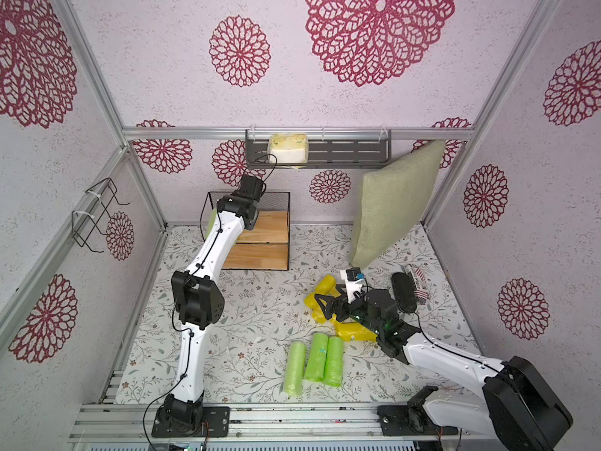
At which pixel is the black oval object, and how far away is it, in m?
(406, 280), 1.033 m
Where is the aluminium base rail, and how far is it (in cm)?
(247, 422), 76.7 cm
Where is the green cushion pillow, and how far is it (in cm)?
(394, 194), 85.9 cm
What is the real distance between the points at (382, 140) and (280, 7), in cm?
48.6
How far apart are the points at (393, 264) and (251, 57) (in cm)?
85.6
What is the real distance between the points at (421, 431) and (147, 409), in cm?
67.8
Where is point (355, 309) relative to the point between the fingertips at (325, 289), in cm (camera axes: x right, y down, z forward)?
6.3, 3.5, -10.6
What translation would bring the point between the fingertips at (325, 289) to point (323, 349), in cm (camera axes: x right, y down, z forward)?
-0.5, 18.0, 0.6
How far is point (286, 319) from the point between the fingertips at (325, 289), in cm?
20.0
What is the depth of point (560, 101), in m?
0.68
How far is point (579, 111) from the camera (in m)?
0.64
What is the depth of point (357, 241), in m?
0.99
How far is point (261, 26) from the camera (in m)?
0.74
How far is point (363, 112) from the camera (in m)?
0.92
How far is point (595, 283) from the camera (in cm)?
60.9
